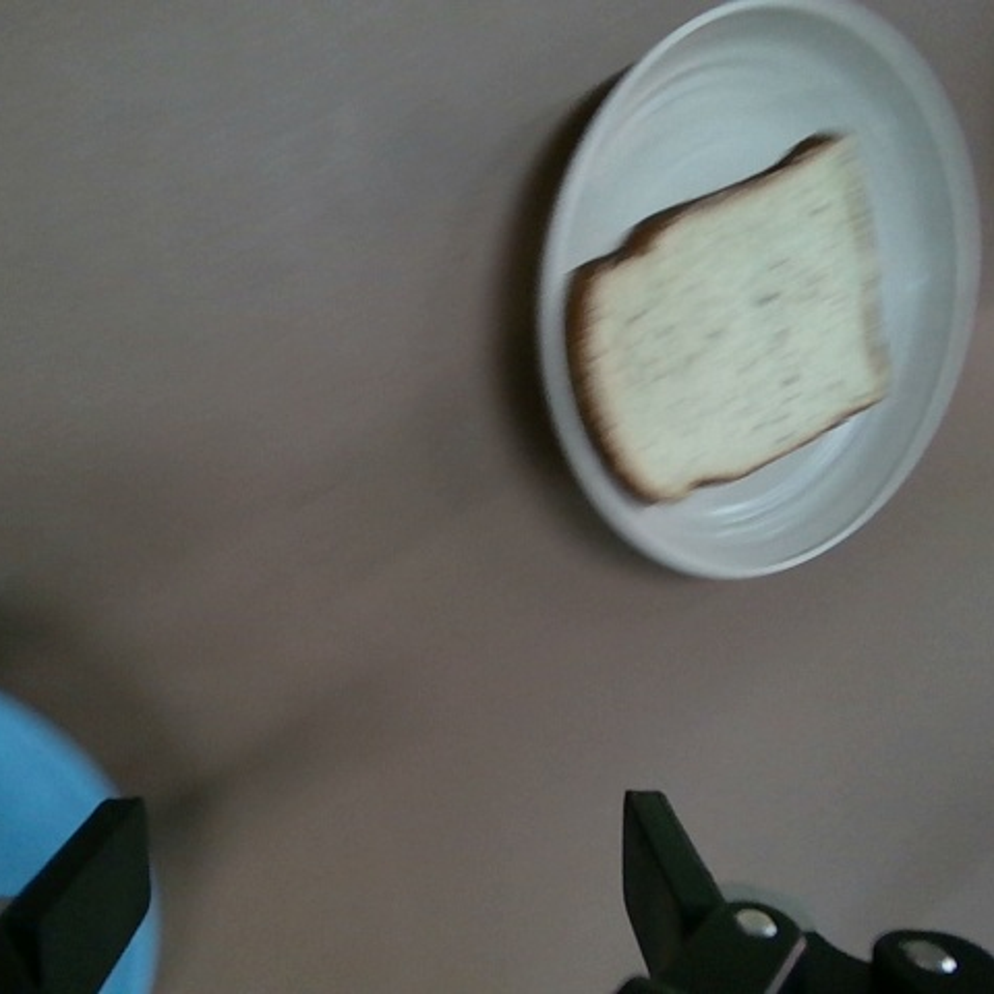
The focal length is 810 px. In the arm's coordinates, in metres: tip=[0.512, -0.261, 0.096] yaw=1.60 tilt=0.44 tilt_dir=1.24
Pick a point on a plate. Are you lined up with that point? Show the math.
Plate: at (754, 77)
Where the gripper would land: (275, 630)
Error right in the picture ≈ 0.182 m
Error up in the picture ≈ 0.180 m
Picture right, in the arm's axes = (cos(yaw), sin(yaw)) = (cos(1.60), sin(1.60)) = (-0.029, 1.000)
Picture up, in the arm's axes = (-sin(yaw), cos(yaw)) = (-1.000, -0.029)
Move = error right · picture right + error up · picture up = 0.182 · (-0.029, 1.000) + 0.180 · (-1.000, -0.029) = (-0.185, 0.177) m
New position = tip + move = (0.512, -0.261) + (-0.185, 0.177) = (0.327, -0.084) m
Length of the move = √((-0.185)² + 0.177²) = 0.256 m
Lined up (within 0.02 m)? 0.256 ≥ 0.02, so no
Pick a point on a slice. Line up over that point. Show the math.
Slice: at (727, 342)
Where the gripper would land: (275, 630)
Error right in the picture ≈ 0.163 m
Error up in the picture ≈ 0.087 m
Picture right, in the arm's axes = (cos(yaw), sin(yaw)) = (cos(1.60), sin(1.60)) = (-0.029, 1.000)
Picture up, in the arm's axes = (-sin(yaw), cos(yaw)) = (-1.000, -0.029)
Move = error right · picture right + error up · picture up = 0.163 · (-0.029, 1.000) + 0.087 · (-1.000, -0.029) = (-0.092, 0.160) m
New position = tip + move = (0.512, -0.261) + (-0.092, 0.160) = (0.420, -0.101) m
Length of the move = √((-0.092)² + 0.160²) = 0.185 m
Lined up to begin with (within 0.02 m)? 0.185 ≥ 0.02, so no
